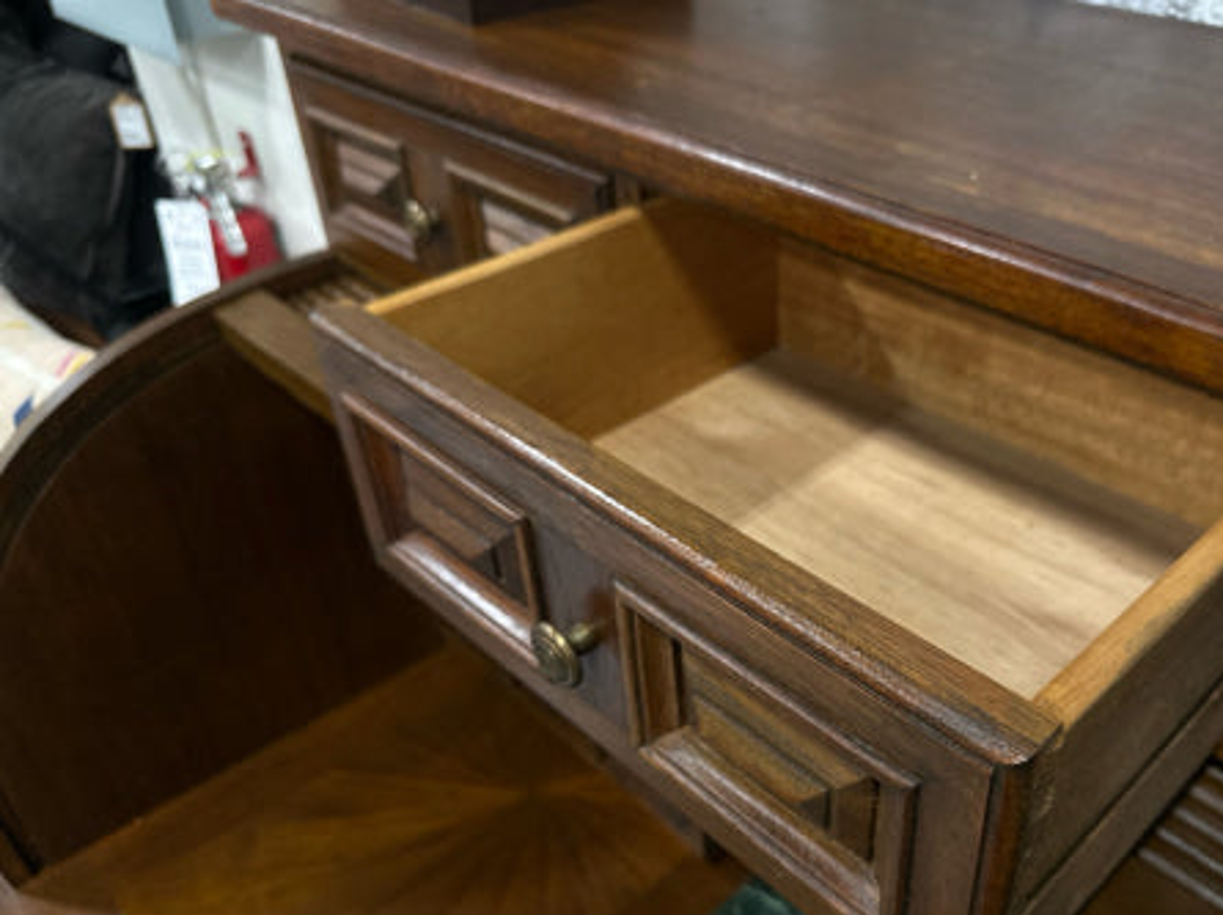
Of the spot at (776, 495) and the carved wood trim located at (770, 770), the one sitting further away is the spot at (776, 495).
Along the camera's viewing axis, the beveled drawer edge located at (710, 548) is 0.475 m out.
From the lens, the spot at (1188, 221) is about 0.530 m away.
The distance between the lens and the spot at (542, 103) is 0.640 m.
